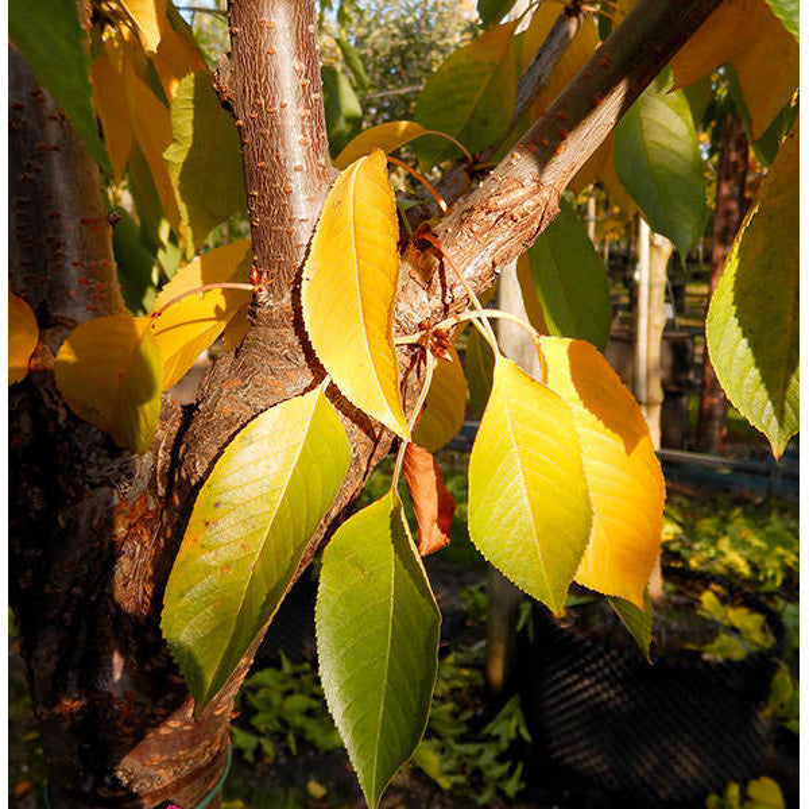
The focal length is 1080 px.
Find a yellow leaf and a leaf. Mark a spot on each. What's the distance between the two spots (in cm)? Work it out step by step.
Yellow leaf: at (357, 290), depth ≈ 39.4 cm
Leaf: at (762, 308), depth ≈ 37.9 cm
Offset in the image plane ≈ 14.3 cm
Depth offset = 39.4 − 37.9 = 1.5 cm
Total distance = √(offset in the image plane² + depth offset²) = √(14.3² + 1.5²) = 14.4 cm
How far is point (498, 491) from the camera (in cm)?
41.4
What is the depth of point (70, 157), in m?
0.586
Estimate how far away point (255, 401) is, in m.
0.482
